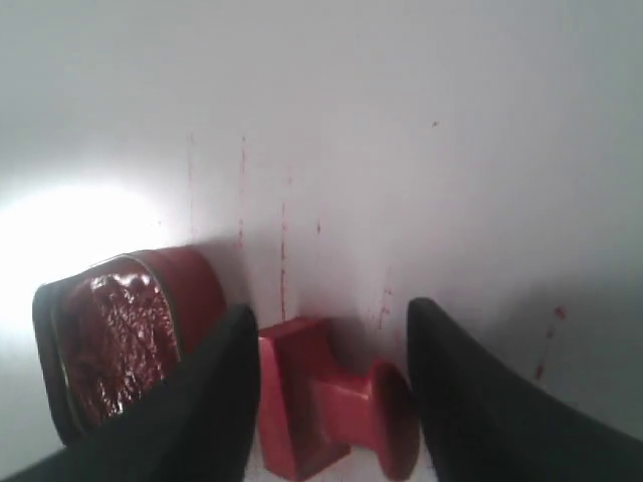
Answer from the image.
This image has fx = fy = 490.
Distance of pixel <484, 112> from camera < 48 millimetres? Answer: no
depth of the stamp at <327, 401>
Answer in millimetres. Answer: The stamp at <327, 401> sits about 132 millimetres away.
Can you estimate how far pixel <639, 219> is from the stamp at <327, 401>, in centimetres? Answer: I'd say 8.5 centimetres.
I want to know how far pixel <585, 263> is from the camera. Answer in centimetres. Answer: I'd estimate 10.3 centimetres.
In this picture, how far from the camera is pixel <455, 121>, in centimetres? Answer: 11.8 centimetres, roughly.
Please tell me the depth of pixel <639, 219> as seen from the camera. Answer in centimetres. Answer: Looks like 9.6 centimetres.
